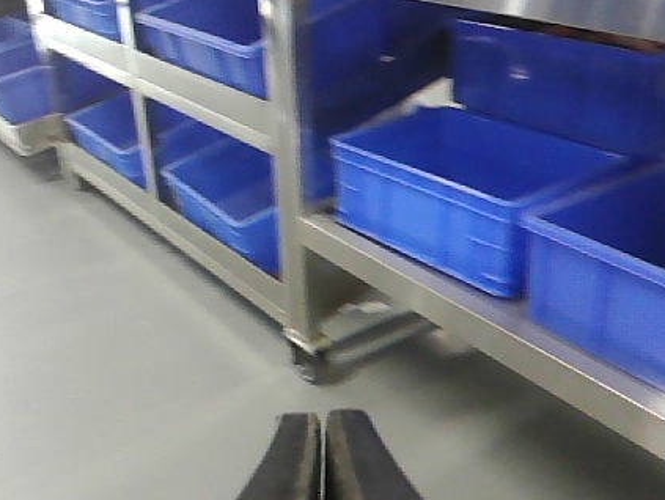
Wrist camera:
**Please report the distance between the lens and point (357, 253). (Unit: metres) No need to be exact. Reply in plain English.**
The camera is 1.4 m from point (357, 253).

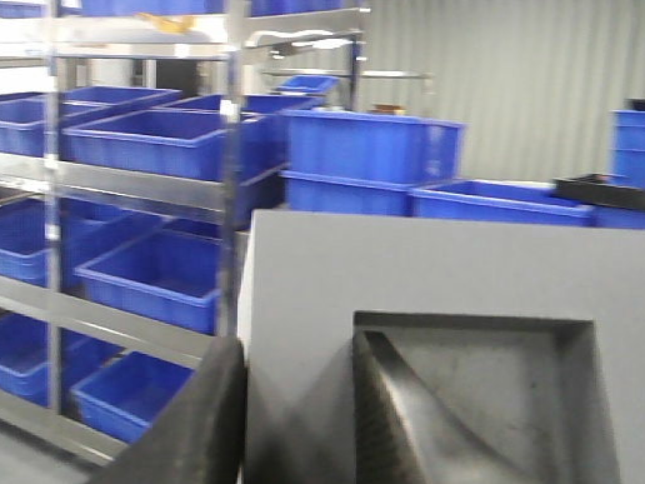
**Please report the distance between the lens and point (80, 115). (Unit: metres) No need to be exact. Reply in plain English.**
The camera is 1.9 m from point (80, 115).

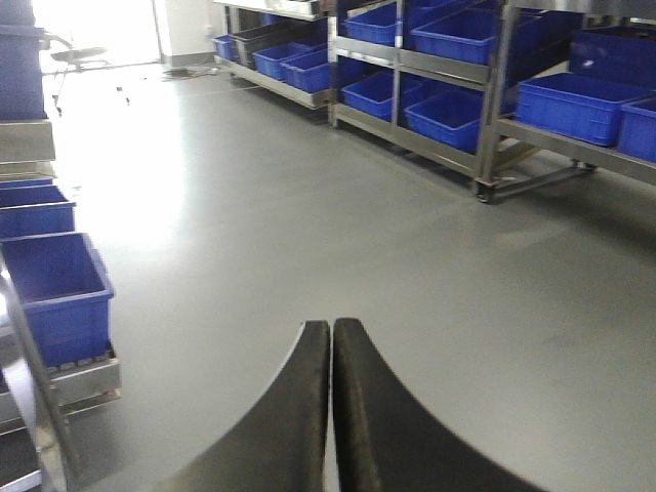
**Please report the distance between the lens and point (525, 405). (Unit: metres) No need to be exact. Reply in plain English.**
The camera is 1.4 m from point (525, 405).

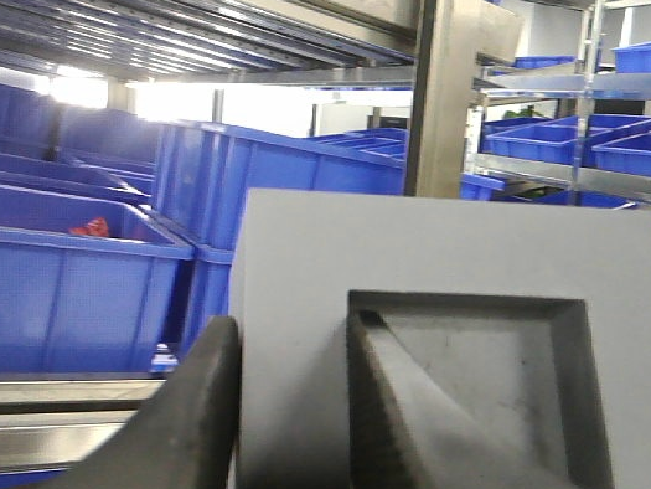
**Please report the distance between the lens and point (216, 310). (Unit: metres) No need to be exact. Reply in plain English.**
The camera is 0.8 m from point (216, 310).

